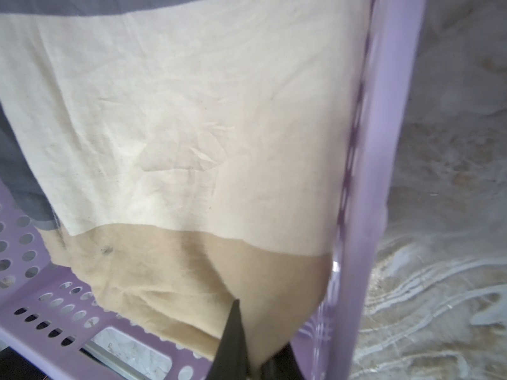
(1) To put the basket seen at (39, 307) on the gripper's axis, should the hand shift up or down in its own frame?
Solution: Down
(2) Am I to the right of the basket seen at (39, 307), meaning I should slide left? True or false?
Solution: True
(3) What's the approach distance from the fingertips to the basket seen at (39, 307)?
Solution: 4.6 cm
